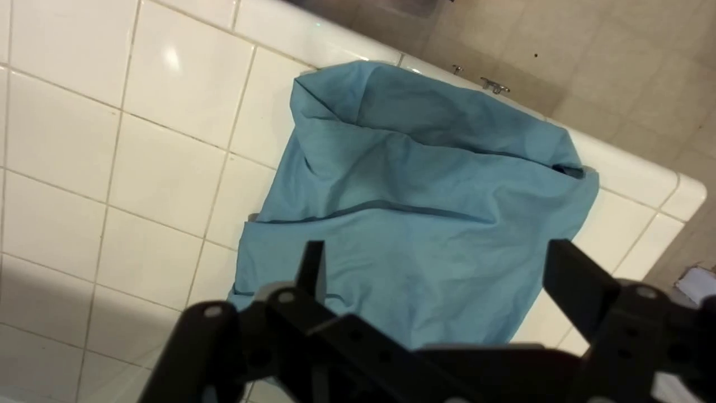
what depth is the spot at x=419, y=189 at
0.398 m.
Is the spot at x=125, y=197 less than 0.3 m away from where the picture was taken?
No.
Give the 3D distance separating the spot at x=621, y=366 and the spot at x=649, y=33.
1.540 m.
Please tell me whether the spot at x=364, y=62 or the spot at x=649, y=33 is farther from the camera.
The spot at x=649, y=33.
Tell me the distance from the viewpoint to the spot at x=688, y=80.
1.305 m.
